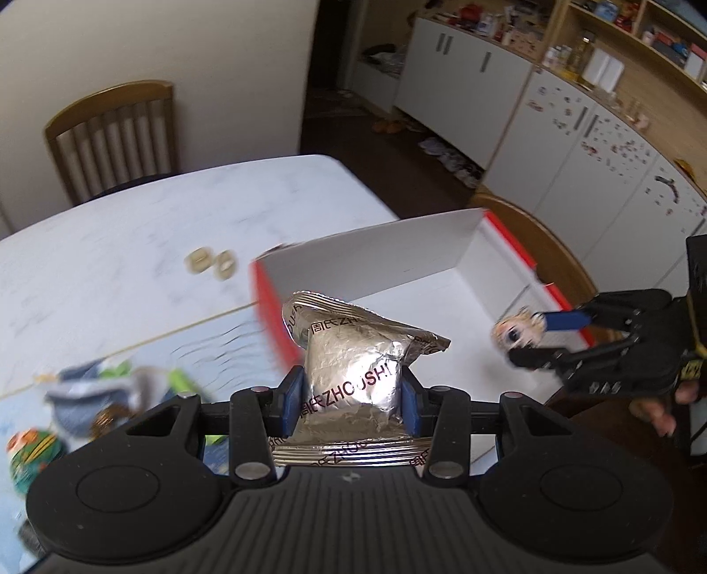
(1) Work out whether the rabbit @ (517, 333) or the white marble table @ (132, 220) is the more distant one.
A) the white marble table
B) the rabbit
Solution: A
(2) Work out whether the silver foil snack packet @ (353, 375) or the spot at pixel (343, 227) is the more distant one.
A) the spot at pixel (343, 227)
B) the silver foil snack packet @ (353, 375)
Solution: A
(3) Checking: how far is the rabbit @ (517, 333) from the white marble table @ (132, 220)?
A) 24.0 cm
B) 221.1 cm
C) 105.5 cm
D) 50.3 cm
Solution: D
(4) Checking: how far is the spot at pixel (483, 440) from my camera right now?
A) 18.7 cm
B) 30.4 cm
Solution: B
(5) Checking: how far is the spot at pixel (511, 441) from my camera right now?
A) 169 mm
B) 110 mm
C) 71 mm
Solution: C
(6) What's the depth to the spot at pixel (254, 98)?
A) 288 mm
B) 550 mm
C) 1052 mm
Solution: C
